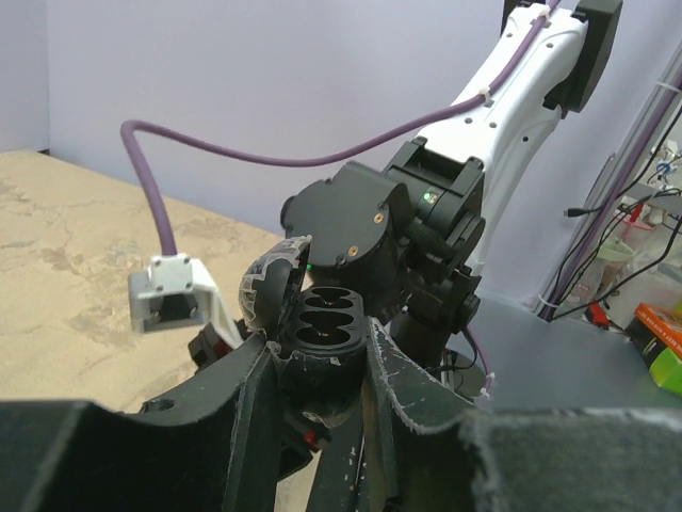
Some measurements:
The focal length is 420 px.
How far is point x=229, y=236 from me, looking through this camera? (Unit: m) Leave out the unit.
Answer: 0.714
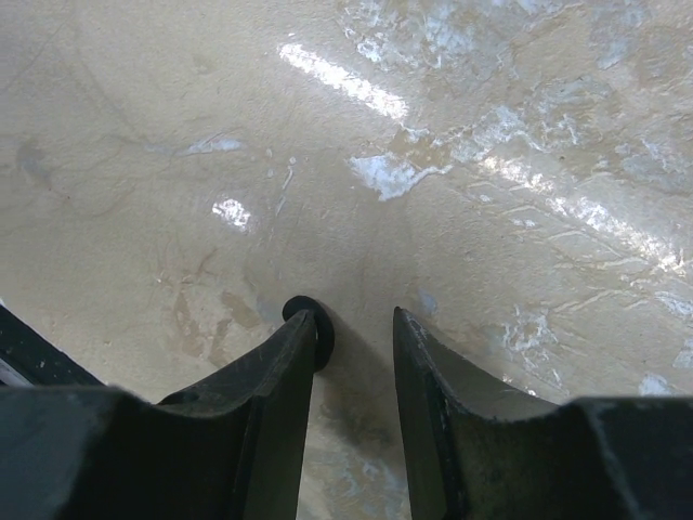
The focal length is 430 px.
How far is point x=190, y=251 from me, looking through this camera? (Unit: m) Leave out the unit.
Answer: 0.172
